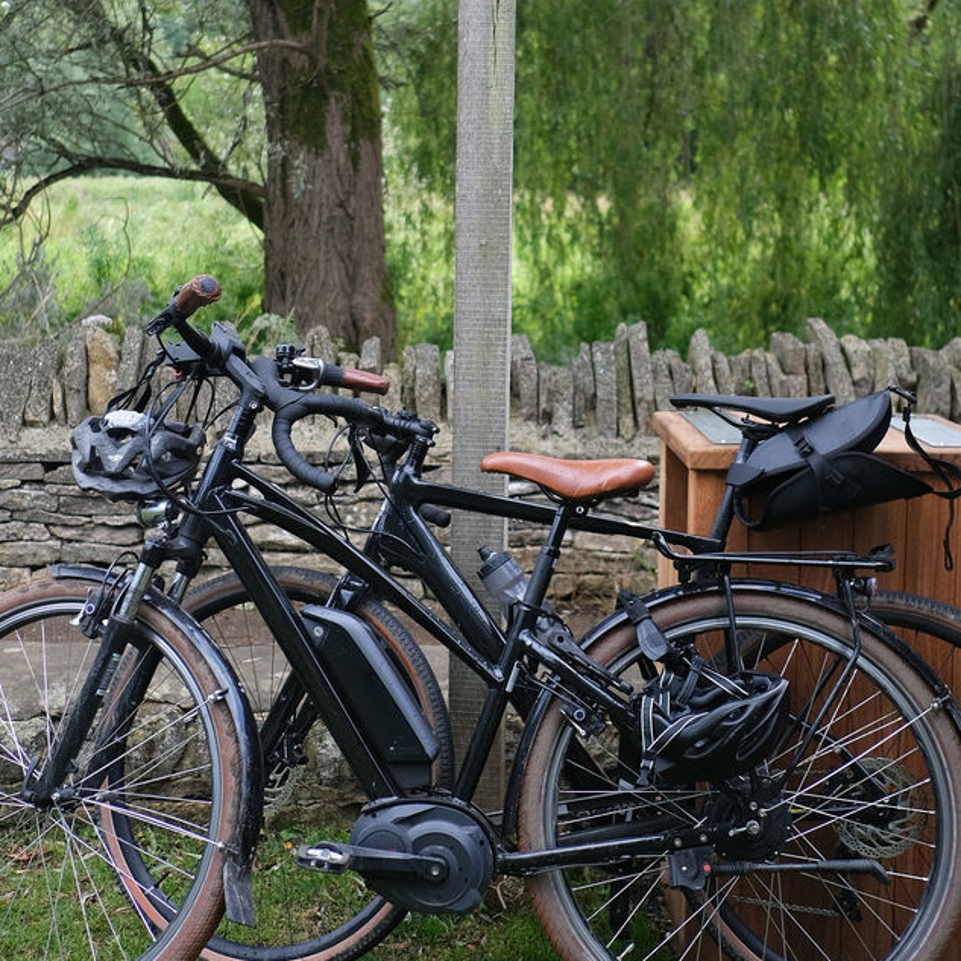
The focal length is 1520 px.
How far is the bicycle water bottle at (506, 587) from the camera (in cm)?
303.5
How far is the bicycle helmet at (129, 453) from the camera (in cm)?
301.0
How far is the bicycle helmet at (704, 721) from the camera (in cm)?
277.1
